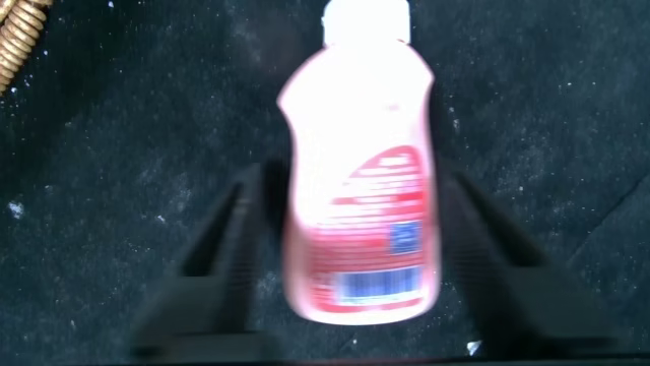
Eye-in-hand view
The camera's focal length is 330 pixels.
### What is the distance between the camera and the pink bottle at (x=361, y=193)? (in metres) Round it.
0.10 m

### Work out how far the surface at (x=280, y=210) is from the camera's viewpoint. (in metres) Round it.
0.13 m

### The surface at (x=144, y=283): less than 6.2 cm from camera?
no

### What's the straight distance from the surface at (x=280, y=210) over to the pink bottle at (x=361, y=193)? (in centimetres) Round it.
4 cm

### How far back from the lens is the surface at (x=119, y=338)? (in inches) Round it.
5 in

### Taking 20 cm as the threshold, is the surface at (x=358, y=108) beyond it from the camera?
no

